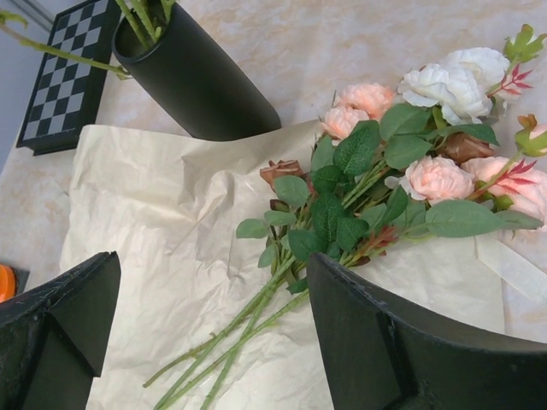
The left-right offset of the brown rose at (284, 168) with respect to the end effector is 75 mm right.
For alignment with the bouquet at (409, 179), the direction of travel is right.
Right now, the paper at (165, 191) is 323 mm from the gripper tips.
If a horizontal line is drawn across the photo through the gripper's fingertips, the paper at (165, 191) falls above it.
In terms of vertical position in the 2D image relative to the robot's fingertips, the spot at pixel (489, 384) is further down.
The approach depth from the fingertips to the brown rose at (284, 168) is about 212 mm.
